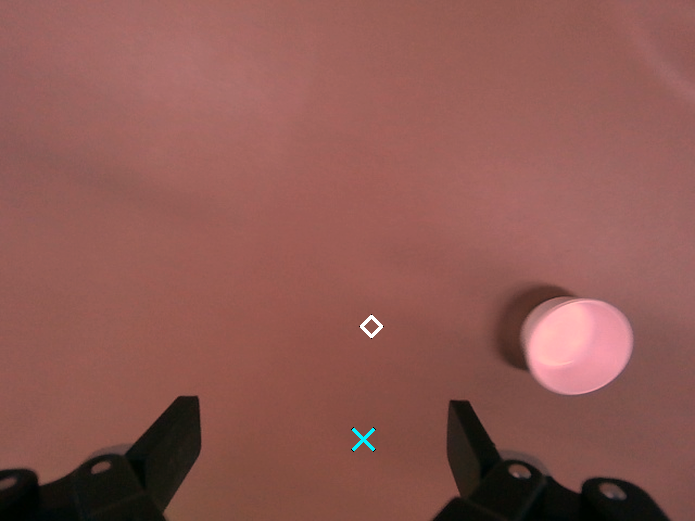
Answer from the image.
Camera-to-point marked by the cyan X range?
22.5 inches

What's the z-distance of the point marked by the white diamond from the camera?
21.2 inches

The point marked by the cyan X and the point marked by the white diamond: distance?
6.5 inches

